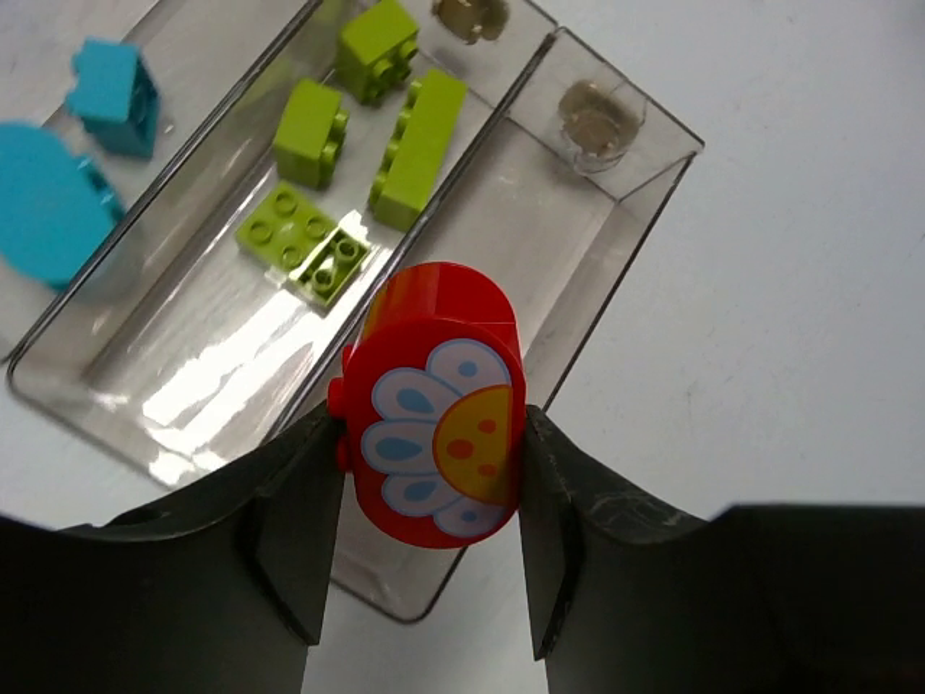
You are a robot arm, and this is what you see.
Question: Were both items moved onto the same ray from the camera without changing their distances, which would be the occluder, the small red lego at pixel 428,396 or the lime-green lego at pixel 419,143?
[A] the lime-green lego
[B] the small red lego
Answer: [B]

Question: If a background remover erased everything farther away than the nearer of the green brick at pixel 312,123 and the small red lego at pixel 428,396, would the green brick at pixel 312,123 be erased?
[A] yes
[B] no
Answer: [A]

